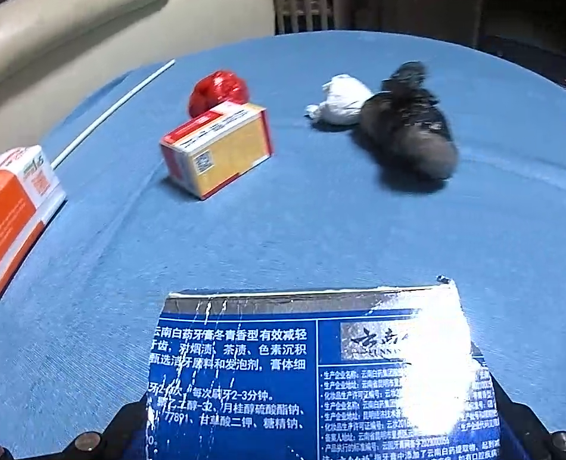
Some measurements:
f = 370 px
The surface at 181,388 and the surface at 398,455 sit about 5 centimeters from each other.
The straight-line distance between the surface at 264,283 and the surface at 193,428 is 15 centimeters.
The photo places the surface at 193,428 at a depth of 8 centimeters.
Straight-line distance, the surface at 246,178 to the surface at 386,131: 12 centimeters.
